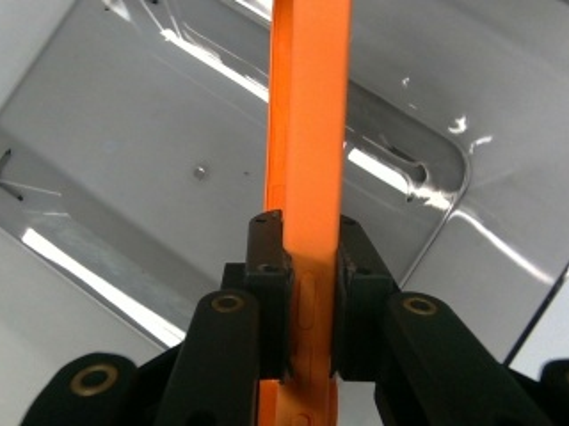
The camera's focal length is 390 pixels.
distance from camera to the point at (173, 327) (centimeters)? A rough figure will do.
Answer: 19 cm
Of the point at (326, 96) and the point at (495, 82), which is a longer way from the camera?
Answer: the point at (495, 82)
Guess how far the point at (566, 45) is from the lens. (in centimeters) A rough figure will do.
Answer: 19 cm
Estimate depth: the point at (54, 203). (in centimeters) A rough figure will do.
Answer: 19 cm
